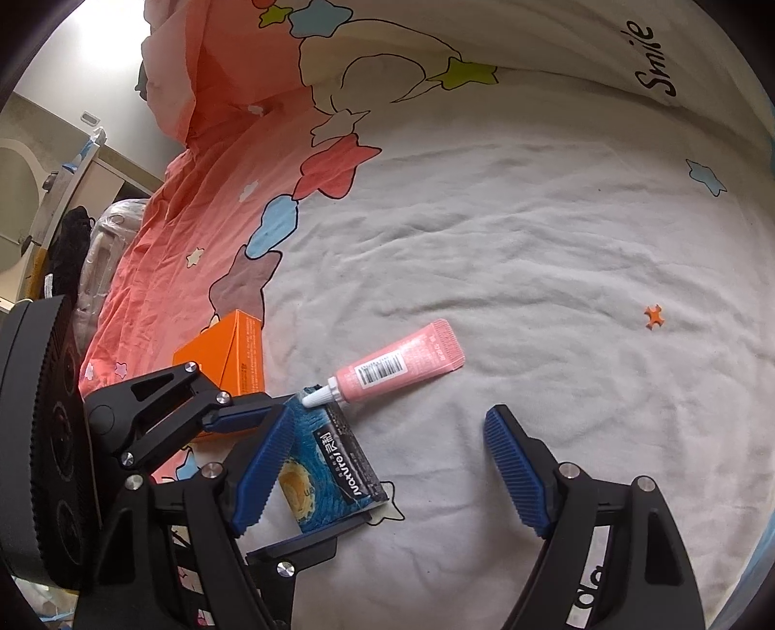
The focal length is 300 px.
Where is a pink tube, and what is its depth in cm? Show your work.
Pixel: (429, 353)
Edge pixels: (336, 401), (456, 339)
Size in pixels = sqrt((456 - 336)^2 + (401 - 339)^2) = 135 px
Actual size: about 6.2 cm
Depth = focal length * actual size / size in pixels = 300 * 6.2 / 135 = 13.8 cm
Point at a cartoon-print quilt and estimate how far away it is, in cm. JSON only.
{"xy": [531, 173], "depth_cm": 13.8}
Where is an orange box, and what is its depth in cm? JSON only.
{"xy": [230, 355], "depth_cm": 17.0}
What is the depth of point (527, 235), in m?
0.131
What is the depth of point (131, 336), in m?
0.324
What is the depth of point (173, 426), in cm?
10.8
